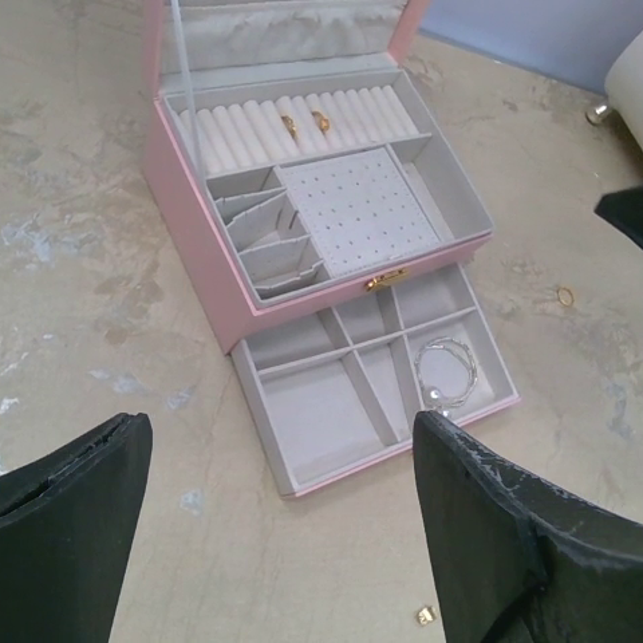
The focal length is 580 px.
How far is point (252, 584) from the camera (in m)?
0.379
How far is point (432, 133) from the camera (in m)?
0.489
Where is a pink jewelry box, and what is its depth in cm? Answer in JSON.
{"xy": [327, 235], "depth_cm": 41.2}
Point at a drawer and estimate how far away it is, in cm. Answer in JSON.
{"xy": [327, 367], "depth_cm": 45.1}
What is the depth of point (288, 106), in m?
0.453
